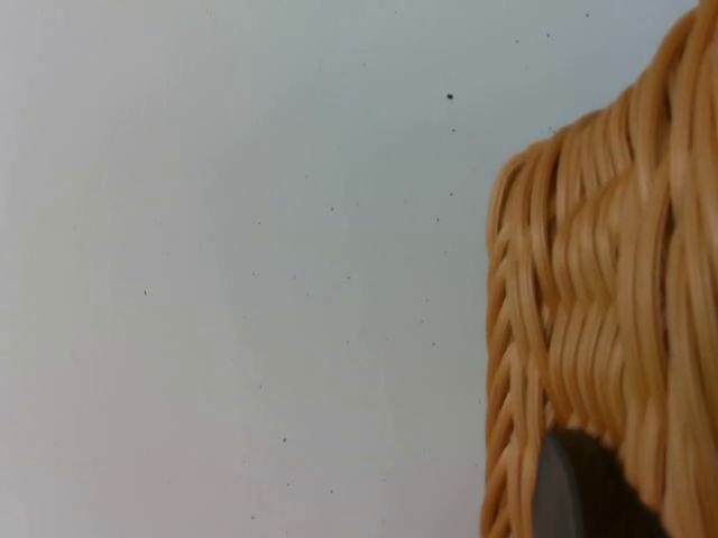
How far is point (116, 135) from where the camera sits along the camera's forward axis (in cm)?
22.5

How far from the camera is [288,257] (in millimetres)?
243

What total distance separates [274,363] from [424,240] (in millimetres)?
75

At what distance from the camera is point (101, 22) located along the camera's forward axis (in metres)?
0.228

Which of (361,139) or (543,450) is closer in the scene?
(543,450)

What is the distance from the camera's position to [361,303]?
0.826 ft

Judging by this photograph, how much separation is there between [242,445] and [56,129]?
0.385 feet

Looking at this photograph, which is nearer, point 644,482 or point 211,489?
point 644,482

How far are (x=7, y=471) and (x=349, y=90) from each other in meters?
0.172

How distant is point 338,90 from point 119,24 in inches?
3.09

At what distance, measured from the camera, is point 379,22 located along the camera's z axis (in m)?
0.272

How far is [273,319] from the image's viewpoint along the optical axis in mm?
238

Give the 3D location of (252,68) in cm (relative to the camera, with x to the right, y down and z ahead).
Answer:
(-3.9, -7.6, 24.7)

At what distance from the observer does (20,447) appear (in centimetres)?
20.3

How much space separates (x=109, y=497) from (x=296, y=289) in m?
0.088

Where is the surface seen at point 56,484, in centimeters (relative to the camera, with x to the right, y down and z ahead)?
(-9.1, 6.0, 20.6)

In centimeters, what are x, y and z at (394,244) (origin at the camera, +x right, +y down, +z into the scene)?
(1.2, -1.4, 26.0)

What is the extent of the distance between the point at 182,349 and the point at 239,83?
3.76 inches

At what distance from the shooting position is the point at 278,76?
0.251 metres

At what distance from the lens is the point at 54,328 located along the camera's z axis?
8.30 inches
